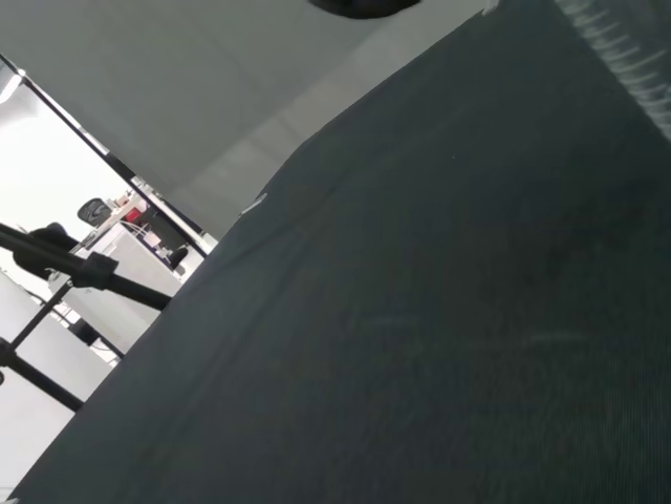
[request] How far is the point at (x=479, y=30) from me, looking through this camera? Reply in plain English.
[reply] From the viewpoint of this photo, the point at (x=479, y=30) is 61.8cm away.
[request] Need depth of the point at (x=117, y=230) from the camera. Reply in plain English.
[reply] Measured from the camera, the point at (x=117, y=230) is 265.1cm away.
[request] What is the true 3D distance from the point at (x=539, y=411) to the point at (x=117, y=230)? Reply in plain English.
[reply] Taking depth into account, the point at (x=539, y=411) and the point at (x=117, y=230) are 266.3cm apart.
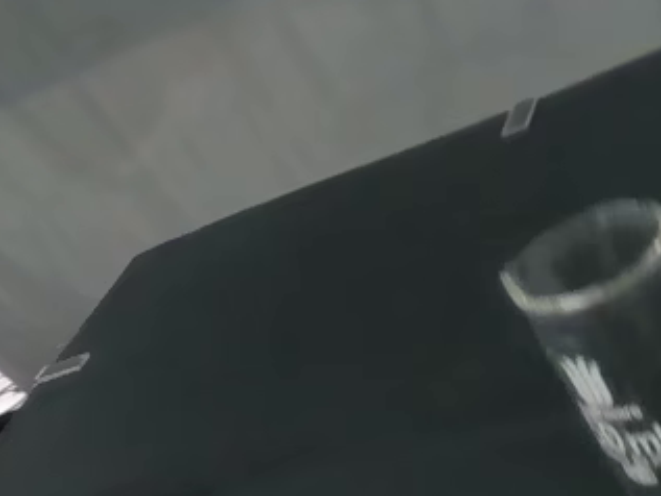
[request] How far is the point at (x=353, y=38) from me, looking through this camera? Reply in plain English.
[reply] From the viewpoint of this photo, the point at (x=353, y=38) is 179.7cm away.
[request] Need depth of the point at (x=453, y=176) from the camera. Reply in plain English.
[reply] Measured from the camera, the point at (x=453, y=176) is 80.8cm away.
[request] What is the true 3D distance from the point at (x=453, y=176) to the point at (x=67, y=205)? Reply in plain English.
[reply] Taking depth into account, the point at (x=453, y=176) and the point at (x=67, y=205) are 144.7cm apart.
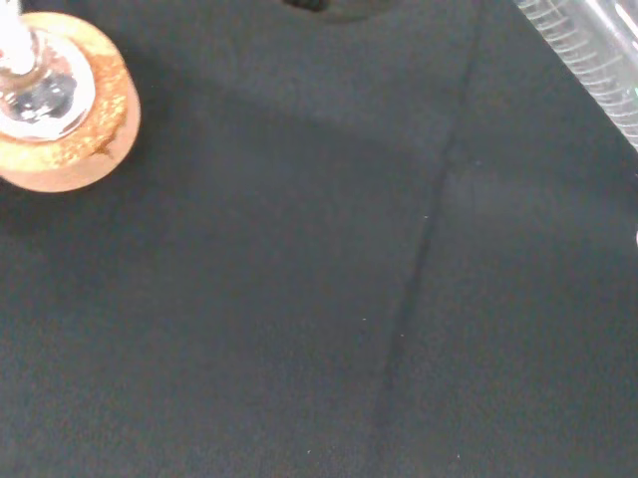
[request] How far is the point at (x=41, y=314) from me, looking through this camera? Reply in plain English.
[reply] From the viewpoint of this photo, the point at (x=41, y=314) is 28.6cm away.
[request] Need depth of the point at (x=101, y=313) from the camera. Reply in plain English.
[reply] Measured from the camera, the point at (x=101, y=313) is 28.9cm away.
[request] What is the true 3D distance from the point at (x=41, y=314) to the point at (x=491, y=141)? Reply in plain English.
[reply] Taking depth into account, the point at (x=41, y=314) and the point at (x=491, y=141) are 24.4cm apart.
